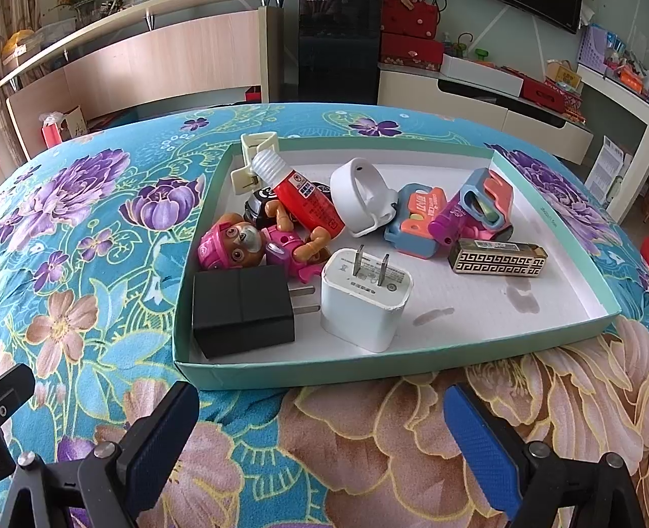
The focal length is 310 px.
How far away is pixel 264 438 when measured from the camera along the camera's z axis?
12.6 centimetres

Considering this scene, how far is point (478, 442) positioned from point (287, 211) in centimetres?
16.9

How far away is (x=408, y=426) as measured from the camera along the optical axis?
13.1 cm

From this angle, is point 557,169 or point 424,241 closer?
point 424,241

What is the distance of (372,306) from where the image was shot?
135 millimetres

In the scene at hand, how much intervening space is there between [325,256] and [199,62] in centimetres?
147.5

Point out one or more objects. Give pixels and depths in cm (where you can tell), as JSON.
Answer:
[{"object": "cream clip", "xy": [252, 160]}, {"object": "pink toy pup", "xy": [239, 247], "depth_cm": 17.5}, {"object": "red tube", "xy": [302, 192], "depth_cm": 19.3}, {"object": "black charger", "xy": [242, 309], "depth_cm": 14.5}, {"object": "gold patterned bar", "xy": [497, 262], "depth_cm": 19.1}, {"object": "shallow teal box", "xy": [299, 374], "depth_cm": 13.2}]

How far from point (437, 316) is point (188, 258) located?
152 mm

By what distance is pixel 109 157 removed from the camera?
1.113 feet

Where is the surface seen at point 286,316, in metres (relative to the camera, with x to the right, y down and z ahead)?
(-0.018, 0.025, 0.146)

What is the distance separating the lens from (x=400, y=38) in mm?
1122

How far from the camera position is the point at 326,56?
1045 mm

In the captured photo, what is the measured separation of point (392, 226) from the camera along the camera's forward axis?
8.07 inches

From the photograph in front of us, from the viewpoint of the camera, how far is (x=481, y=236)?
202 millimetres

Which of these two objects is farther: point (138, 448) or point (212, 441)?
point (212, 441)

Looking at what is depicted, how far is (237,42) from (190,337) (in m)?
1.456

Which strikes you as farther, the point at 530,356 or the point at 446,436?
the point at 530,356

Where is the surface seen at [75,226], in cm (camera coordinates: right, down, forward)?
(-24.9, -4.6, 23.7)
